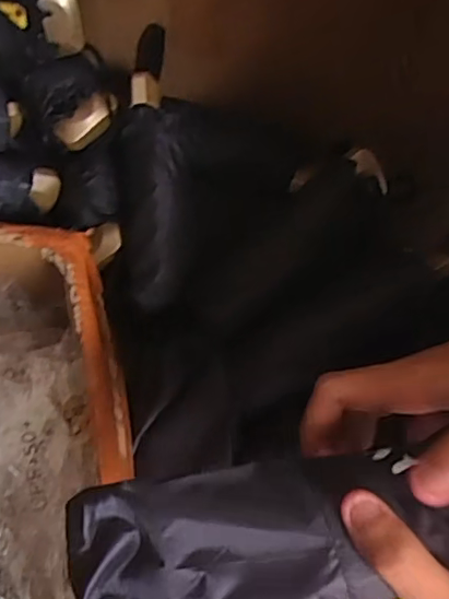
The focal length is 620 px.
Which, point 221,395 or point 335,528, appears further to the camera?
point 221,395

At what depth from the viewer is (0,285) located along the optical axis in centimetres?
47.9

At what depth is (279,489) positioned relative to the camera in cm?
25.1

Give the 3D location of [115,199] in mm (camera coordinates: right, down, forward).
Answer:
(-83, -75, 463)

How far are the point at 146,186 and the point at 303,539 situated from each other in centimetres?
28.6

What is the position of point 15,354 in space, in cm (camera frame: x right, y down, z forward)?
(-18.9, 5.0, 53.8)

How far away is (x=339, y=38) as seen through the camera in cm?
41.4

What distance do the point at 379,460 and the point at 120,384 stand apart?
220 millimetres

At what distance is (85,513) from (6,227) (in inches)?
8.51

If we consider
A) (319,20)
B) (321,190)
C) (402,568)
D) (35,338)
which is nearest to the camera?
(402,568)

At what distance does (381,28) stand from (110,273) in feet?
0.784

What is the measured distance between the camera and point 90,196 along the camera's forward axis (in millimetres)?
463

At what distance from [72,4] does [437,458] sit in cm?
36.1

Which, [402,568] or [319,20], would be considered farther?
[319,20]

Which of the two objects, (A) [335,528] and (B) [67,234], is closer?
(A) [335,528]

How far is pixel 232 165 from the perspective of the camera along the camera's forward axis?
503 mm

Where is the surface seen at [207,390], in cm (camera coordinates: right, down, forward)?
(-1.3, 6.6, 43.7)

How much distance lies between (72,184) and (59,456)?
0.226 m

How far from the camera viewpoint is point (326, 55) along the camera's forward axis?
0.428 meters

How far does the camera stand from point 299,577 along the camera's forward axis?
0.235 meters

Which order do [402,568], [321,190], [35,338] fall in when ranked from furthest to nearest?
1. [35,338]
2. [321,190]
3. [402,568]

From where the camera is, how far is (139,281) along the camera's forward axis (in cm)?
44.2

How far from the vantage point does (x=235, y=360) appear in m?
0.434
